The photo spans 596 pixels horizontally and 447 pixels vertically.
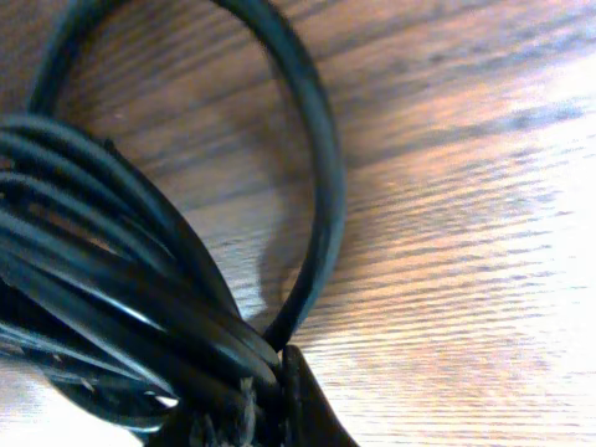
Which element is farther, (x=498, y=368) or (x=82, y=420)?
(x=82, y=420)

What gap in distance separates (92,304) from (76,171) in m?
0.030

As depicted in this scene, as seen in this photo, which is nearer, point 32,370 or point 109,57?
point 109,57

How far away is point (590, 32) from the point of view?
62 mm

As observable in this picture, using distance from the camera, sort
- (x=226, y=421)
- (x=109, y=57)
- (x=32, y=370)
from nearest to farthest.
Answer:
(x=226, y=421) < (x=109, y=57) < (x=32, y=370)

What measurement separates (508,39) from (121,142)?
3.18 inches

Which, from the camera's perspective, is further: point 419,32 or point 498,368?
point 498,368

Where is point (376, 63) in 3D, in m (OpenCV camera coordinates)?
(0.014, -0.028, 0.072)

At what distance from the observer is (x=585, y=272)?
0.257 feet

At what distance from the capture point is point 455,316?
0.296 ft

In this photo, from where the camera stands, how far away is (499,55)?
66 millimetres

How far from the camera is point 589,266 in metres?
0.078

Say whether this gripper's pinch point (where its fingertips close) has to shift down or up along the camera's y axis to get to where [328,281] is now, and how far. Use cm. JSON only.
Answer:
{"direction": "up", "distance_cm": 2.1}

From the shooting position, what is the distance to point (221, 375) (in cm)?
8.1

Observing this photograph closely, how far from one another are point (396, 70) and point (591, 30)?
0.027 metres

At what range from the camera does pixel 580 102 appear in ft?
0.217

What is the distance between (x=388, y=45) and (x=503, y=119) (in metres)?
0.023

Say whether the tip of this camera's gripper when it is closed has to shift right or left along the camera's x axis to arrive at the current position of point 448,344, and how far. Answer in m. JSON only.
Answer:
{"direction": "right", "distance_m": 0.042}

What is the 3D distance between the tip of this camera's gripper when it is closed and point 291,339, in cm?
1.4

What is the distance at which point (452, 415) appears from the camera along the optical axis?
0.340ft

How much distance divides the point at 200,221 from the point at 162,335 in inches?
1.17

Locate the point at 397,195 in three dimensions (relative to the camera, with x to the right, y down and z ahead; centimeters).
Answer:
(1.9, -0.5, 8.1)

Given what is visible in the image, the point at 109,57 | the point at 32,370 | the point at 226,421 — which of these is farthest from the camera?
the point at 32,370

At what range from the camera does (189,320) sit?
79 mm

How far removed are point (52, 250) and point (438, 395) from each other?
0.094m

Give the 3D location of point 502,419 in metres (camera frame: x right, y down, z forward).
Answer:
(0.048, 0.047, 0.100)

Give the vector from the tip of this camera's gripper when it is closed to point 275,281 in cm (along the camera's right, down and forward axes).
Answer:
(0.2, -2.0, 0.5)
